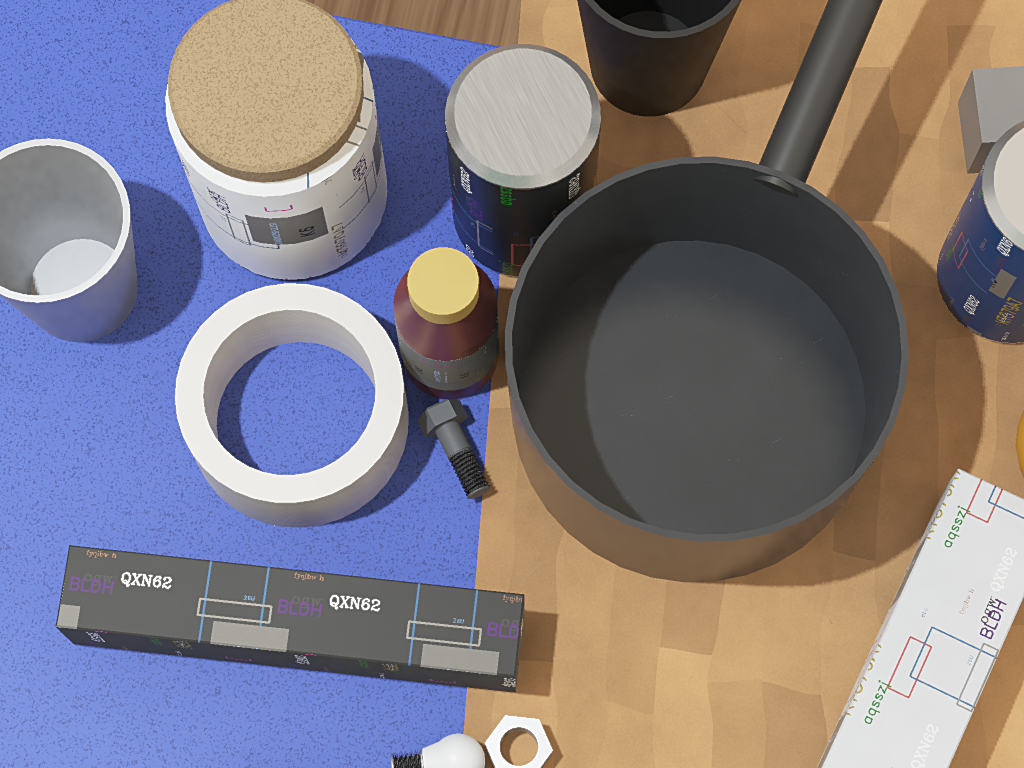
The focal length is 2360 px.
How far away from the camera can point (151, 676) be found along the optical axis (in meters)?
1.050

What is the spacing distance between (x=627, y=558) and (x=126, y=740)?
0.236m

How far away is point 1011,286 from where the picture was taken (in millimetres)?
1018

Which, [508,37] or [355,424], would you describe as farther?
[508,37]

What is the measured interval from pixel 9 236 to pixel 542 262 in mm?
244

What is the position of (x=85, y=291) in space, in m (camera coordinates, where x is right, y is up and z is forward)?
(-0.182, 0.040, 1.007)

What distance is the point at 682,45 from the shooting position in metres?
1.023

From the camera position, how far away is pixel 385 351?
104.2 cm

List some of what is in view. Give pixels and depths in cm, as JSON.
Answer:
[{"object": "nut", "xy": [519, 726], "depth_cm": 102.8}, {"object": "can", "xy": [518, 149], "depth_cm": 98.8}]

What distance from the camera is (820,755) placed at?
3.403ft

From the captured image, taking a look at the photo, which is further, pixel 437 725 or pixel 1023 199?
pixel 437 725

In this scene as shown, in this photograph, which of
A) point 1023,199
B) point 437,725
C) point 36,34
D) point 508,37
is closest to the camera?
point 1023,199

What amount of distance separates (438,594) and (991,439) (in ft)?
0.875

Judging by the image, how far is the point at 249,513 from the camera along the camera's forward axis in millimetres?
1061

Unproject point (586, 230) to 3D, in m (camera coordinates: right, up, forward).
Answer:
(0.033, 0.068, 1.045)

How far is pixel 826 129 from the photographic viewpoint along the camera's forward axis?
102.2cm

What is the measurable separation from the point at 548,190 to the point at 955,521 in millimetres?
230

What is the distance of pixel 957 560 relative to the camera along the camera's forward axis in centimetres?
102.2
